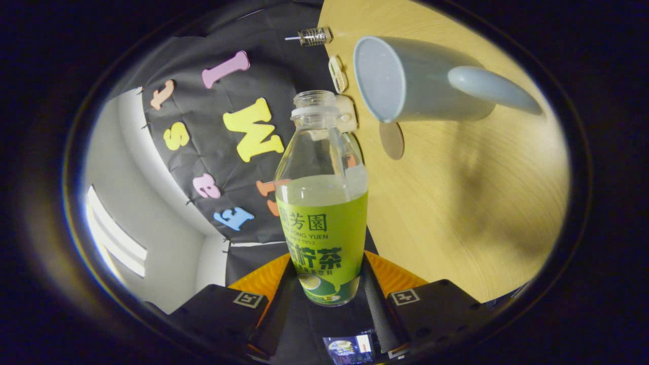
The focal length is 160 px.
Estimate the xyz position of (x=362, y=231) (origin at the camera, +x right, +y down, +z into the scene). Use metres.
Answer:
(0.022, 0.034, 0.102)

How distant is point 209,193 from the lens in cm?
96.8

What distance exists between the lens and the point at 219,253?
60.18 inches

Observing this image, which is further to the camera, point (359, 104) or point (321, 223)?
point (359, 104)

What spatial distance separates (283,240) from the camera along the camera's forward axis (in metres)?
1.271

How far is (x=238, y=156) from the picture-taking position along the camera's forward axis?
2.666 ft

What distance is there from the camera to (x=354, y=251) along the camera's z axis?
98mm

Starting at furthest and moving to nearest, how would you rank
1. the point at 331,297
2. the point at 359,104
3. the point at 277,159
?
the point at 277,159 > the point at 359,104 > the point at 331,297

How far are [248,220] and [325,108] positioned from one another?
1.275 meters

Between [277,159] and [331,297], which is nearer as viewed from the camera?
[331,297]

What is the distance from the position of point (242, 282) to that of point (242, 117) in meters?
0.854

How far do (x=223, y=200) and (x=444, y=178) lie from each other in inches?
49.20

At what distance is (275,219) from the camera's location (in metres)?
1.118

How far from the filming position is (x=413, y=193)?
27.7 centimetres

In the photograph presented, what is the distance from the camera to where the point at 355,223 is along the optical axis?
3.64 inches

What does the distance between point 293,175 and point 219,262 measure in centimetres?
217.8

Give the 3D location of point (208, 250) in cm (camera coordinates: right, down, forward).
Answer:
(-165.2, 101.7, 159.5)
